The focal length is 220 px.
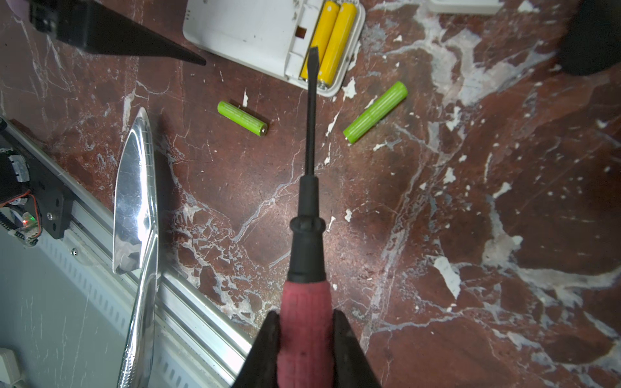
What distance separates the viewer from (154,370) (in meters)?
0.263

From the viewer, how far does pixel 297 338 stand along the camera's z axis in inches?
2.88

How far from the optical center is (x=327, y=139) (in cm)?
15.9

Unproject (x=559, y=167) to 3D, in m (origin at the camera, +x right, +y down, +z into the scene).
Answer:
(0.140, -0.015, 0.119)

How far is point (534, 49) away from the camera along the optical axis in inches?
4.55

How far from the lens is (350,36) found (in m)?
0.136

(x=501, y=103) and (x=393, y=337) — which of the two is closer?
(x=501, y=103)

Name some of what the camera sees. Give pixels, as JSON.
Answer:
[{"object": "pink-handled screwdriver", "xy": [307, 242]}]

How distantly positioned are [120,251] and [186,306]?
0.086 metres

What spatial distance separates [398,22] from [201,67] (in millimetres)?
155

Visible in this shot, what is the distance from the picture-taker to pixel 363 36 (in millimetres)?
142

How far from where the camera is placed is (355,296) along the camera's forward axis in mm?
169

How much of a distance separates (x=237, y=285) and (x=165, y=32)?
0.225 m

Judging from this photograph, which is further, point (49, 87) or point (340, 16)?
point (49, 87)

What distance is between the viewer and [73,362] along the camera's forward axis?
33.4 cm

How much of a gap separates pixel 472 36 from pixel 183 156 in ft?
0.752

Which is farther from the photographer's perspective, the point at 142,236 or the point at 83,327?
the point at 83,327

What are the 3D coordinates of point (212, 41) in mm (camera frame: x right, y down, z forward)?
(-66, -105, 160)
